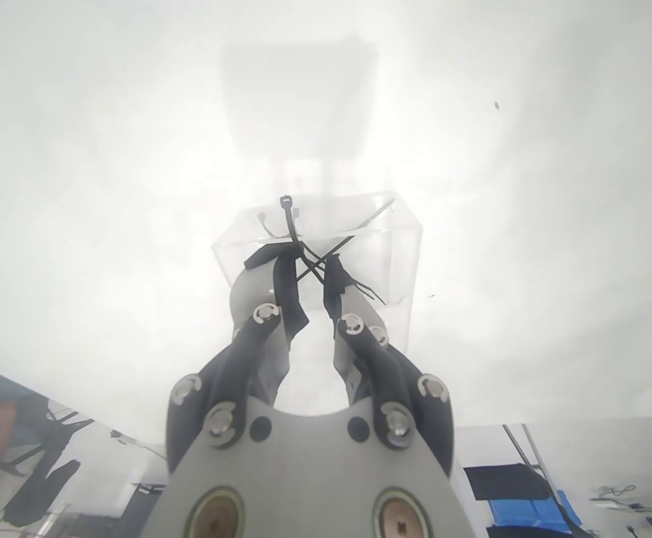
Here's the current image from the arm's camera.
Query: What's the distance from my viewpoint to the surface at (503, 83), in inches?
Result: 4 inches
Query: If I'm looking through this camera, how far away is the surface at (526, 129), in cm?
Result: 10 centimeters
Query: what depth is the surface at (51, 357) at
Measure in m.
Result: 0.27 meters
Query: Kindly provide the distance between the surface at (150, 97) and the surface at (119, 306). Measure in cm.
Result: 18 centimeters
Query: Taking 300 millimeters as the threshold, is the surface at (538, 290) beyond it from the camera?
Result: no
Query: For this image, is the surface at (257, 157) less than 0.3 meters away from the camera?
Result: yes
